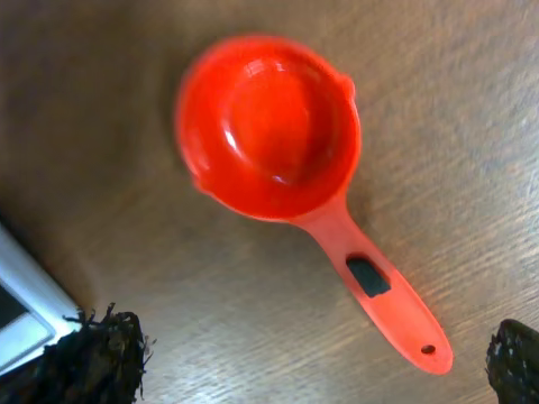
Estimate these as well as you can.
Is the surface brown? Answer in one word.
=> Yes
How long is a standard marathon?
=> About 42.2 kilometres
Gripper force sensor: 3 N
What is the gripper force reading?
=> The gripper force sensor reads 3 N.
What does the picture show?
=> The picture shows an orange-red scoop lying on a brown wood-grain surface, seen from above.
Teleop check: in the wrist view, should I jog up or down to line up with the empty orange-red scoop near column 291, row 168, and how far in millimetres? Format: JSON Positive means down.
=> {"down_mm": -23}
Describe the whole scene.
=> An empty orange-red scoop with a dark patch on its handle lies on a brown wood-grain surface. Dark, rough-looking tips show at the lower left and lower right edges. Part of a white and black object is visible at the left edge.
